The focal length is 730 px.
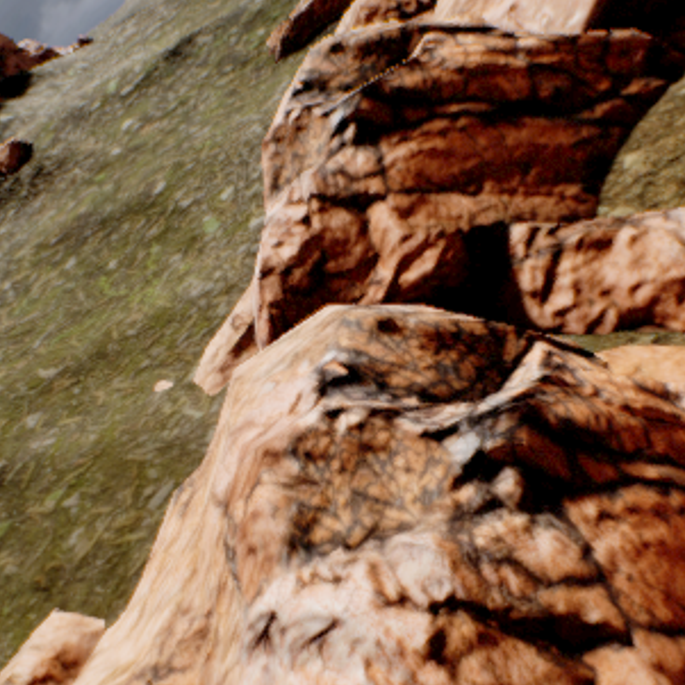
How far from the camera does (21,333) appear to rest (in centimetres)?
4012

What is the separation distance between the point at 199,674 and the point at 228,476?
4.40 metres

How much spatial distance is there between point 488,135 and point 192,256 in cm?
1746

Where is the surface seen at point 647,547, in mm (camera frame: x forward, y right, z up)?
(12606, 5202, -3561)

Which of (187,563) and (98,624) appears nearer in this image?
(187,563)

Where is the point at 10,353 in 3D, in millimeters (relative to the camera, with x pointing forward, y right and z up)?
(38517, -18126, -674)

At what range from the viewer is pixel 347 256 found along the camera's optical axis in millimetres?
24044

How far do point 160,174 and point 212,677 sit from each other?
36.8m

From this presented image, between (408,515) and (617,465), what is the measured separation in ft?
14.2

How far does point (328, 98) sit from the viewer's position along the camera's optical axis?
92.4 feet

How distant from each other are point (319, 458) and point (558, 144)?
15993 millimetres

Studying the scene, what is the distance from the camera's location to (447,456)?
13.4m

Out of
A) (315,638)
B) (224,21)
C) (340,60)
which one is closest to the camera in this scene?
(315,638)

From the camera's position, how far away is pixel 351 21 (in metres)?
41.1

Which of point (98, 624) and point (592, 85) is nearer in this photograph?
point (98, 624)

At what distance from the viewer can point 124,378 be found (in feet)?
103

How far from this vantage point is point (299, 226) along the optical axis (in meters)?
25.0

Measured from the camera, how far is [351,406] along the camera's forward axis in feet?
48.0

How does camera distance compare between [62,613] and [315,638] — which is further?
[62,613]

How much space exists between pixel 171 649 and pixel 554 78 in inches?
868

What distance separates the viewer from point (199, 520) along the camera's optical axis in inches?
744

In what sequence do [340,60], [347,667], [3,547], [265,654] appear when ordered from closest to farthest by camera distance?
1. [347,667]
2. [265,654]
3. [3,547]
4. [340,60]

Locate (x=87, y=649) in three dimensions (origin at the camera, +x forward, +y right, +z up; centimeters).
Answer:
(2059, -772, -927)
